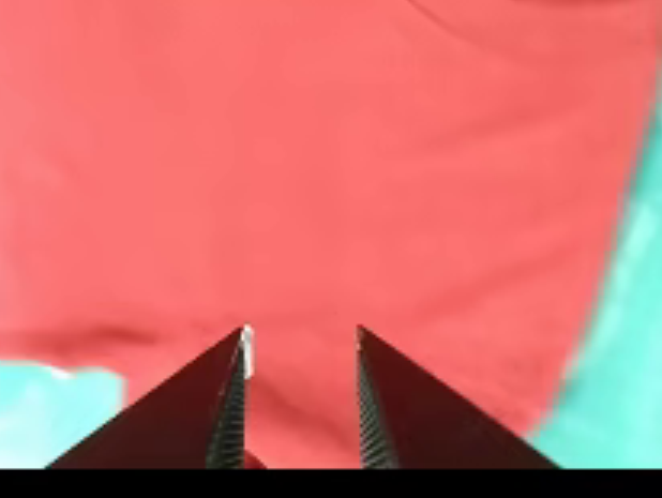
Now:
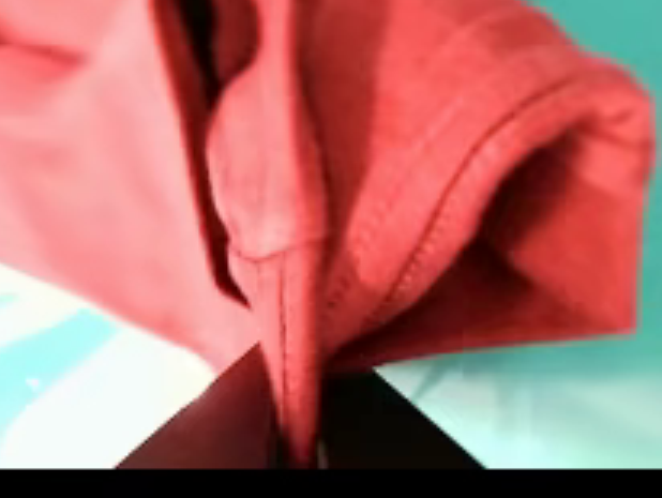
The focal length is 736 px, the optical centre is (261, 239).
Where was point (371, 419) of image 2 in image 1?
on the gripper
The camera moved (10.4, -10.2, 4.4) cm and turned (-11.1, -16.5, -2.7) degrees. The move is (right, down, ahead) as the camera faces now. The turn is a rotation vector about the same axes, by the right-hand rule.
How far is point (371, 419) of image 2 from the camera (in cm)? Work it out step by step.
Same point in image 1: it moves with the camera, so can't triangulate
Depth ≈ 11.7 cm
